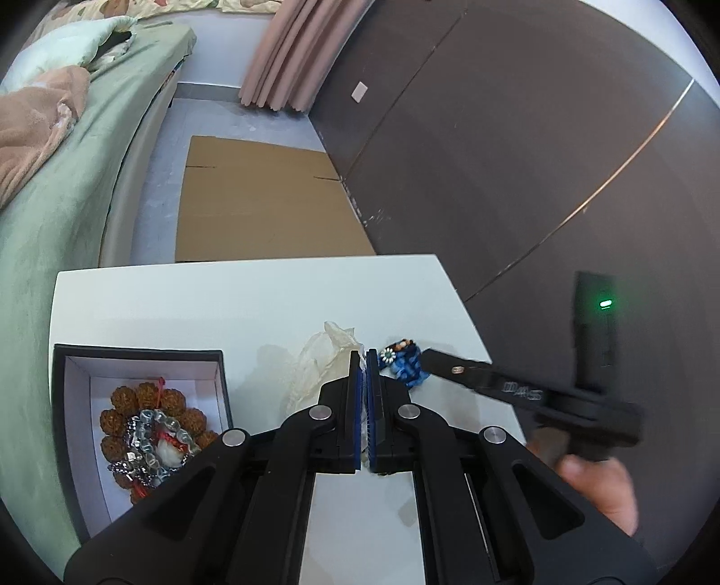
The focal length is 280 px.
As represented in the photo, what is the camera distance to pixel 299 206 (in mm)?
995

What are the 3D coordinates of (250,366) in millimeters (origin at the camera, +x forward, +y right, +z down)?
(190, -82, 58)

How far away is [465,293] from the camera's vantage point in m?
0.749

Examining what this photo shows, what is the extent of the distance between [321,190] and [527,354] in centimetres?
97.8

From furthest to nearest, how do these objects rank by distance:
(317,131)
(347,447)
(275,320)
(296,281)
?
(317,131) > (296,281) > (275,320) > (347,447)

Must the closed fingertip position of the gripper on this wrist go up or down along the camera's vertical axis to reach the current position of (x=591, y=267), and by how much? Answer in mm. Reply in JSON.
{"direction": "up", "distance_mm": 84}

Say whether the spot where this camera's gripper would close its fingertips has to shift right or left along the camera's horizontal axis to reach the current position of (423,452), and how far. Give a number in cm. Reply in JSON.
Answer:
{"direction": "right", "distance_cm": 1.6}

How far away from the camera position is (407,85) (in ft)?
2.742

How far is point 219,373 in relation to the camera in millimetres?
126

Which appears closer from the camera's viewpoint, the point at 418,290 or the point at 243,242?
the point at 418,290

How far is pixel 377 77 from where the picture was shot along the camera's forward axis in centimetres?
95.3

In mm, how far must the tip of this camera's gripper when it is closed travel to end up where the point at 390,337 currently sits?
144

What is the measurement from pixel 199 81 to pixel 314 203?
1075 millimetres

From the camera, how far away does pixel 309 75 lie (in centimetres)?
116.4

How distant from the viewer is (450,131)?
0.730 metres

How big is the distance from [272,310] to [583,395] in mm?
233

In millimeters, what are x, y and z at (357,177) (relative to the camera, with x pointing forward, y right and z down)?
(1120, -11, -475)

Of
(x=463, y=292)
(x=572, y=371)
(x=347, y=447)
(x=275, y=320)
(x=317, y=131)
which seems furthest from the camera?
(x=317, y=131)

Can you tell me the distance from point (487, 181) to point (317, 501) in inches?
30.44

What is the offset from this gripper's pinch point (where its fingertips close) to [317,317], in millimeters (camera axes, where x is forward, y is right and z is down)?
(113, -38, -10)

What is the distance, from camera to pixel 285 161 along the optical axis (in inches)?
43.93

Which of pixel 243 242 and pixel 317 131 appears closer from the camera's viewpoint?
pixel 243 242

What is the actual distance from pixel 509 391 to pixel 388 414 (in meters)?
0.094

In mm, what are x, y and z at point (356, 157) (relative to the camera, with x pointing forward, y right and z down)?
(1116, -17, -574)

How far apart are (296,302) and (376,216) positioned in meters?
0.857

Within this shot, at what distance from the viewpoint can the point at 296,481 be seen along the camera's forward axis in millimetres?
52

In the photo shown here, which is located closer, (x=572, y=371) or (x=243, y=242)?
(x=572, y=371)
